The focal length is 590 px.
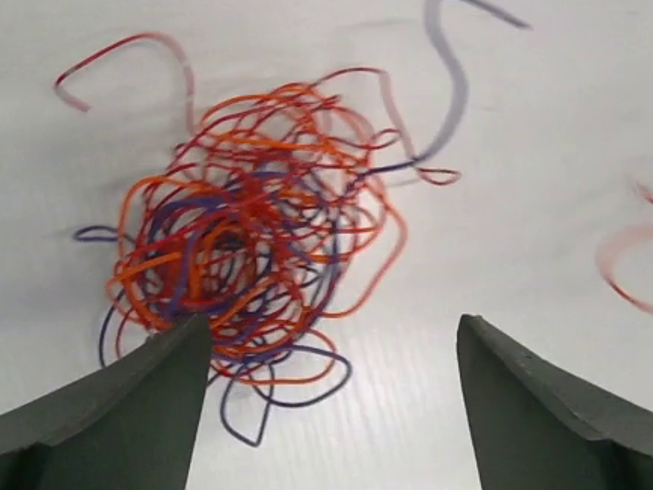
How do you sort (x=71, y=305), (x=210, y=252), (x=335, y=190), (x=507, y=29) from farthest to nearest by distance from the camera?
1. (x=507, y=29)
2. (x=335, y=190)
3. (x=71, y=305)
4. (x=210, y=252)

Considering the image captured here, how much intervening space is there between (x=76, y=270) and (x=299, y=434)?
0.121 metres

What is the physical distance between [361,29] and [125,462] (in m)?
0.222

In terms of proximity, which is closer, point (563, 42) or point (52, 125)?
point (52, 125)

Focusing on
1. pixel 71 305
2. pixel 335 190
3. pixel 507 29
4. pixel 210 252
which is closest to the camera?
pixel 210 252

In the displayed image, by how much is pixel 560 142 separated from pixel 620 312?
3.86 inches

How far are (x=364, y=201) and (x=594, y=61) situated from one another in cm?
14.6

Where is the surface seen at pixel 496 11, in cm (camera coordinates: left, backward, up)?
(-8.0, -28.2, 11.2)

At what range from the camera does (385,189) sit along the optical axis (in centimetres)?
27.0

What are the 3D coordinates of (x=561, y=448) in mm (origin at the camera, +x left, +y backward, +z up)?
(-32, -78, -28)

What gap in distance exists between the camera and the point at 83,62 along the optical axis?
23.2 centimetres

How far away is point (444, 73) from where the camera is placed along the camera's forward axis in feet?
0.905

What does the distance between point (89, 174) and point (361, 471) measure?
0.592 feet

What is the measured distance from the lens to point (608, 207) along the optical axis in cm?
30.6

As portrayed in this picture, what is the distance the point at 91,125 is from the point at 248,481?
167 mm

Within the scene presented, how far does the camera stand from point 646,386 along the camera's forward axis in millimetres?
319

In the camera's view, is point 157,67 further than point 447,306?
No

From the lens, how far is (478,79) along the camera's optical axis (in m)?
0.281

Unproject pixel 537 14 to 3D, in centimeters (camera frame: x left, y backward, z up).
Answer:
(-10.3, -28.9, 11.3)

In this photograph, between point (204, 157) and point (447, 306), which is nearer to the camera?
point (204, 157)

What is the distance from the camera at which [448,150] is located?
0.913 ft

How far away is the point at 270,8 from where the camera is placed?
0.826ft

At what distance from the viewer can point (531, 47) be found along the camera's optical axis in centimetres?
28.8
